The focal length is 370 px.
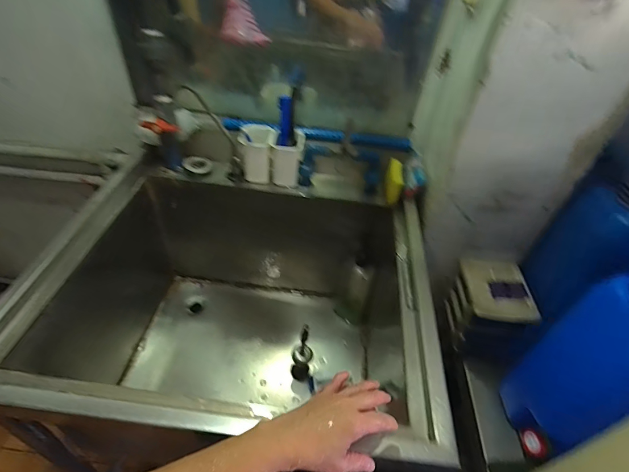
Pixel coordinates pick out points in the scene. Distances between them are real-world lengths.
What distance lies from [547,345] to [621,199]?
29.8 cm

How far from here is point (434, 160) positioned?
2.804 ft

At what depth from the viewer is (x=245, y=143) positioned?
859 millimetres

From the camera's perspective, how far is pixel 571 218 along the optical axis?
744 millimetres

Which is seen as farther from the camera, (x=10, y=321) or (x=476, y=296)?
(x=476, y=296)

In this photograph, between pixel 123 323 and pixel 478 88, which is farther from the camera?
pixel 123 323

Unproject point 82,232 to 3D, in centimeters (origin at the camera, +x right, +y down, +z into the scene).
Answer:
(-46.8, -0.7, 74.0)

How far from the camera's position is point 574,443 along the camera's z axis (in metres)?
0.590

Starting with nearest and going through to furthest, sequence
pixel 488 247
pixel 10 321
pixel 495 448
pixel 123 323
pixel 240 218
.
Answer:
1. pixel 10 321
2. pixel 495 448
3. pixel 488 247
4. pixel 123 323
5. pixel 240 218

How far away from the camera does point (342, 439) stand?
38.4cm

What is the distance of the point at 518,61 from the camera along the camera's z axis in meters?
0.571

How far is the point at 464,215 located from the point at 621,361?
1.235 ft

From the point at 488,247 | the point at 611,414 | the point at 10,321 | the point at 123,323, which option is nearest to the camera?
the point at 611,414

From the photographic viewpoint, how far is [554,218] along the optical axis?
78.5cm

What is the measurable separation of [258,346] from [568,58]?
95.7 centimetres

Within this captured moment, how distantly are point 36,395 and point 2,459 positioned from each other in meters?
1.076

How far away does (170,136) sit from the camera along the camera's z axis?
0.913 metres

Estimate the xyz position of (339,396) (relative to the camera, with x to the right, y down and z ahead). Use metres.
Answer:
(0.030, 0.187, 0.428)

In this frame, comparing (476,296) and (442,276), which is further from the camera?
(442,276)

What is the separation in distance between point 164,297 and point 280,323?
37.0 centimetres

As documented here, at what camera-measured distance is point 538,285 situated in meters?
0.800

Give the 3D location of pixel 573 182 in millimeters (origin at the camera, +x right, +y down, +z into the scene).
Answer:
(515, -107, 729)

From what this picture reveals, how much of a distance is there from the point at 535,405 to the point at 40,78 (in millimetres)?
1664
